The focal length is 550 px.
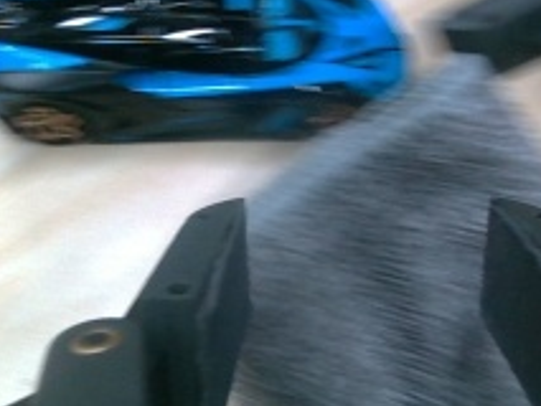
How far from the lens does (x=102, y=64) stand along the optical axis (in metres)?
0.166

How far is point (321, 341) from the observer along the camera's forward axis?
0.116 meters

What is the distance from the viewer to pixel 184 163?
184 millimetres

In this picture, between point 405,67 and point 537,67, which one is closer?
point 405,67

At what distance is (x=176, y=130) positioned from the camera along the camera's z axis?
18.1cm

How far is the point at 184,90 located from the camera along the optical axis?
6.62 inches

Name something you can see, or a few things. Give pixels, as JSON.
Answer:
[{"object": "grey knitted cloth", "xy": [387, 310]}]

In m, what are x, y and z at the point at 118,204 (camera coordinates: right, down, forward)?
(-0.047, 0.000, 0.175)

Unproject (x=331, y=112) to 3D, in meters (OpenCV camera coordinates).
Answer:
(0.020, -0.030, 0.182)

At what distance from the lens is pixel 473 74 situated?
0.355ft

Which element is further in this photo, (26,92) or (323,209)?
(26,92)

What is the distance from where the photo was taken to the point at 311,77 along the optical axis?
0.175m

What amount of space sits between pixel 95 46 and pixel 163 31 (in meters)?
0.020

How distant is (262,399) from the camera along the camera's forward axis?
0.365ft

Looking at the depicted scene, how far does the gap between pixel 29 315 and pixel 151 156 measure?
0.199ft

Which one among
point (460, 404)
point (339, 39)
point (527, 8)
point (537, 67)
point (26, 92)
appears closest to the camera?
point (527, 8)

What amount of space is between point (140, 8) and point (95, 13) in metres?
0.014

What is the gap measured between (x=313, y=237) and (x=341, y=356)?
0.091 ft
